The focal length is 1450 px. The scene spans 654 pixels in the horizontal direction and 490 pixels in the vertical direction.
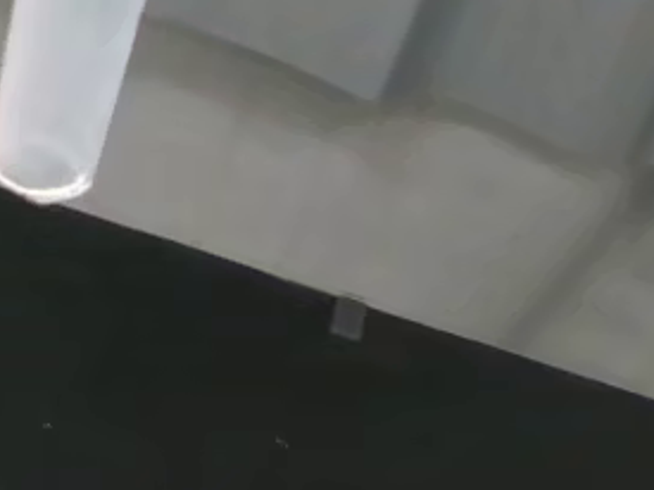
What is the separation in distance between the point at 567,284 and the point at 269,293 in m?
0.460

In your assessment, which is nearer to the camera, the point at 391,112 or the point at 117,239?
the point at 117,239

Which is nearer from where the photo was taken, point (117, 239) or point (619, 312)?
point (117, 239)

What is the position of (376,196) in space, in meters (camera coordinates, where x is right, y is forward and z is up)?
(0.041, 1.184, 0.040)

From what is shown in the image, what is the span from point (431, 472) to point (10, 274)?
23.7 cm

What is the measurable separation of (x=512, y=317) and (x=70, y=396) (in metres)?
0.617

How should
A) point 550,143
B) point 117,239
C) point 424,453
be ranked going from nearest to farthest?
1. point 424,453
2. point 117,239
3. point 550,143

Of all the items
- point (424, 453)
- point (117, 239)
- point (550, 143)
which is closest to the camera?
point (424, 453)

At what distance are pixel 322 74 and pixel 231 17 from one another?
0.262 feet

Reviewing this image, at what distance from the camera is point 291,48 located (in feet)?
3.666

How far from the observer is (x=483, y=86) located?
1.119 meters

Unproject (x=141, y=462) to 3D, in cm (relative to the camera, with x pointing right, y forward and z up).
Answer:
(-8.2, 65.7, -9.8)

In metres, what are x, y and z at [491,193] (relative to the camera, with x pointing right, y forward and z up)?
(0.133, 1.172, 0.042)

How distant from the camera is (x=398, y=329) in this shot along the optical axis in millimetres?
823

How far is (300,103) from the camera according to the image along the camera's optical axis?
1.150 metres

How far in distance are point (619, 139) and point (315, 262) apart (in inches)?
10.86

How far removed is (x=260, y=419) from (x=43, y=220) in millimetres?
186

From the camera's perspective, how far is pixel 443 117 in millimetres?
1139

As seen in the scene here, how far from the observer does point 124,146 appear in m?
1.191

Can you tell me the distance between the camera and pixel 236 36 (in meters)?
1.115

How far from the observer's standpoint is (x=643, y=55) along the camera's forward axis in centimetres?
108.5

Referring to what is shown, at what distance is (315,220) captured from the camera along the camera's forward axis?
3.944ft

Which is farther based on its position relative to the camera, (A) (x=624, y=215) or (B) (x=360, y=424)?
(A) (x=624, y=215)
